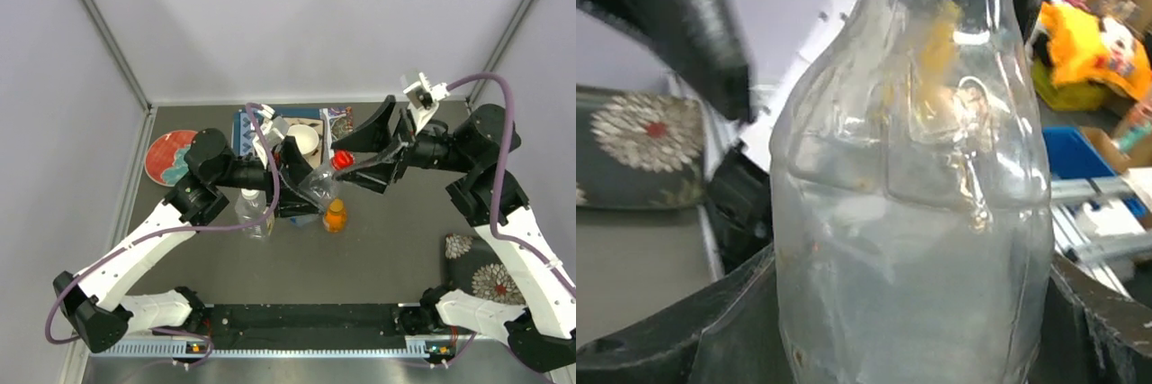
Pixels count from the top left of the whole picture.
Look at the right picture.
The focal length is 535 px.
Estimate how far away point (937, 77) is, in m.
0.09
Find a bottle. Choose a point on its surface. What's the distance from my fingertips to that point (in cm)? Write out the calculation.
Where the fingertips would meet: at (909, 246), depth ~ 14.9 cm
Bottle: at (913, 260), depth ~ 8.5 cm
Ahead = object depth - fingertip depth = 8.5 - 14.9 = -6.4 cm
Right of the fingertips ~ 0.0 cm
Down from the fingertips ~ -0.6 cm
Distance = sqrt(ahead**2 + right**2 + down**2) = sqrt((-6.4)**2 + 0.0**2 + (-0.6)**2) = 6.4 cm
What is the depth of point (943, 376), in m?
0.09
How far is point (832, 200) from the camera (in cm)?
8.9
